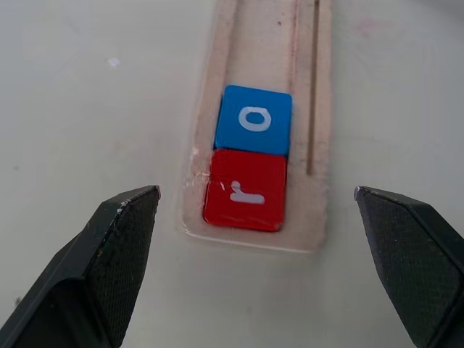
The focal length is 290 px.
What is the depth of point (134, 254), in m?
0.08
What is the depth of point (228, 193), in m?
0.12
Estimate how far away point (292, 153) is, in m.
0.13
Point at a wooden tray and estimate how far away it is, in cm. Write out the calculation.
Pixel: (319, 109)
Edges: (195, 121), (329, 126)
Size in pixels = √((329 - 195)² + (126 - 121)²) = 134 px
Actual size ≈ 6.1 cm
Distance = focal length × actual size / size in pixels = 290 × 6.1 / 134 = 13.2 cm
